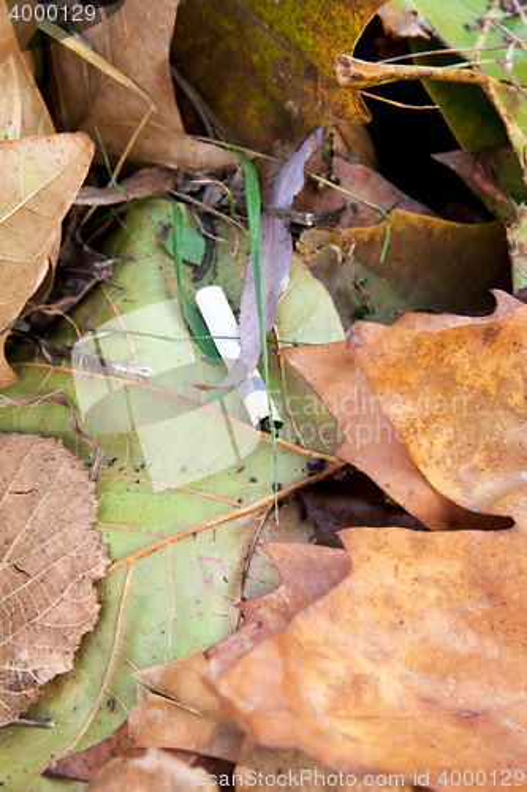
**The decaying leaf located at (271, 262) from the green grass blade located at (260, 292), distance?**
Around 19 mm.

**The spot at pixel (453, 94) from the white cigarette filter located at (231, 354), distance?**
Around 109 mm.

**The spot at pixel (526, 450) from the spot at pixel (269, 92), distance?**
Around 129 mm.

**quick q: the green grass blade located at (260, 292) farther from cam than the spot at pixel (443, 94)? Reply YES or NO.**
NO.

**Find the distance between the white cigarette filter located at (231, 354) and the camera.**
Around 273 mm.

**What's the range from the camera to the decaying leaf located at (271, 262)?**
Around 283 mm.

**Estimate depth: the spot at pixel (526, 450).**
Around 245 mm.

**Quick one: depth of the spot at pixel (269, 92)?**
Around 296 mm.

